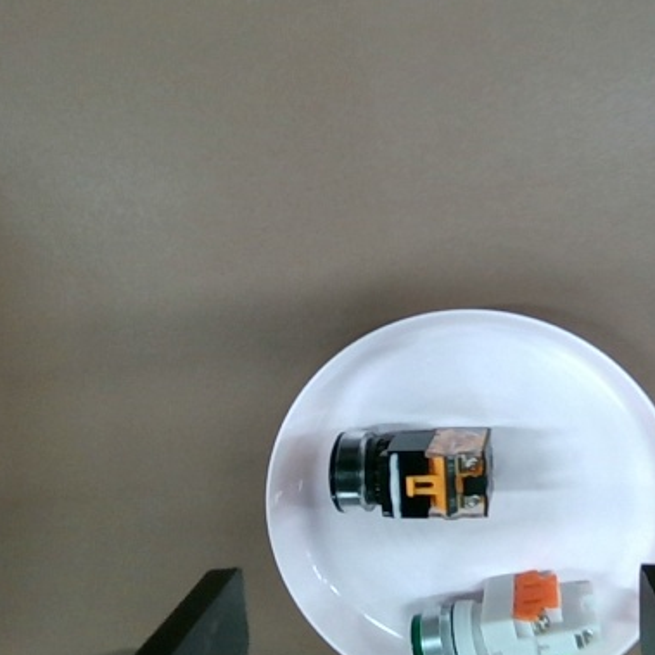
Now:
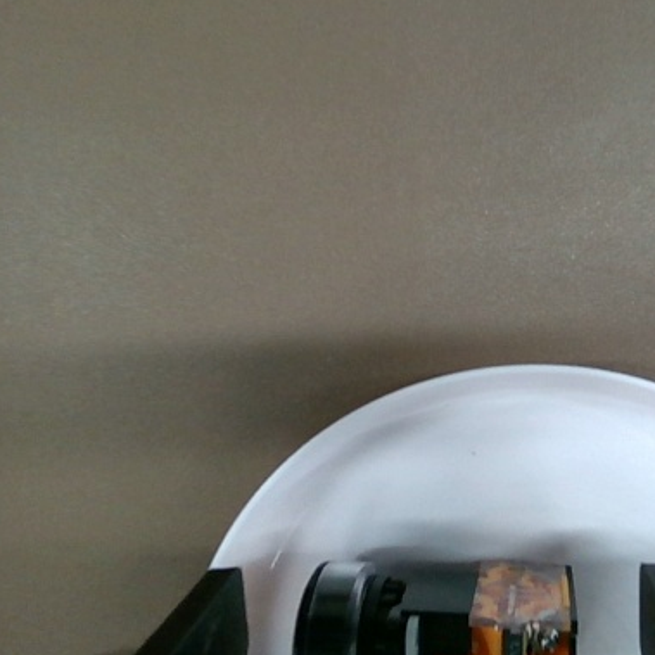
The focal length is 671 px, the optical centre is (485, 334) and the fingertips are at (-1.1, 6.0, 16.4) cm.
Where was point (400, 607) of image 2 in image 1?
[386, 450]
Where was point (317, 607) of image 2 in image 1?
[340, 456]
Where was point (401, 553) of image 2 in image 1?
[390, 426]
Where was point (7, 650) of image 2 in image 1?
[154, 499]
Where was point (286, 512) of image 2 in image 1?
[317, 406]
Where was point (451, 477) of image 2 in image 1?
[417, 379]
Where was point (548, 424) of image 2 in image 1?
[474, 344]
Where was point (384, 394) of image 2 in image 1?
[372, 331]
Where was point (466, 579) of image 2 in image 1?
[426, 434]
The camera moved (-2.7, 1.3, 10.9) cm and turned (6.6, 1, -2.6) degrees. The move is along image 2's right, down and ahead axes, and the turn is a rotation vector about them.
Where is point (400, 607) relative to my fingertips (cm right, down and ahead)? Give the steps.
In image 1: (386, 450)
Lens distortion: small
With the camera's turn undone = (386, 450) rotated by (-6.6, -1, 2.6) degrees = (364, 527)
Disparity in y = 527 − 607 = -80 px
Pixels from centre = 527 − 334 = 193 px
Depth = (focal length × move down − pixels from centre × move ahead) ÷ disparity = (671 × 1.3 − 193 × 10.9) ÷ (-80) = (872.3 − 2103.7) ÷ (-80) = -1231.4 ÷ (-80) = 15.4 cm
Right of the camera = (x − centre x) × depth ÷ focal length = (400 − 485) × 15.4 ÷ 671 = -2.0 cm
Down from the camera = (y − centre y) × depth ÷ focal length = (607 − 334) × 15.4 ÷ 671 = 6.3 cm
From the fingertips = (right, down, depth) − fingertips = (-2.0, 6.3, 15.4) − (-1.1, 6.0, 16.4) = (-0.9, 0.3, -1.0) cm
Between the fingers? yes
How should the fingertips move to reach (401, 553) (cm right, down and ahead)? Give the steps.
In image 1: (390, 426)
Lens distortion: small
With the camera's turn undone = (390, 426) rotated by (-6.6, -1, 2.6) degrees = (370, 502)
Disparity in y = 502 − 553 = -51 px
Pixels from centre = 502 − 334 = 168 px
Depth = (focal length × move down − pixels from centre × move ahead) ÷ disparity = (671 × 1.3 − 168 × 10.9) ÷ (-51) = (872.3 − 1831.2) ÷ (-51) = -958.9 ÷ (-51) = 18.8 cm
Right of the camera = (x − centre x) × depth ÷ focal length = (401 − 485) × 18.8 ÷ 671 = -2.4 cm
Down from the camera = (y − centre y) × depth ÷ focal length = (553 − 334) × 18.8 ÷ 671 = 6.1 cm
From the fingertips = (right, down, depth) − fingertips = (-2.4, 6.1, 18.8) − (-1.1, 6.0, 16.4) = (-1.3, 0.1, 2.4) cm
Between the fingers? no
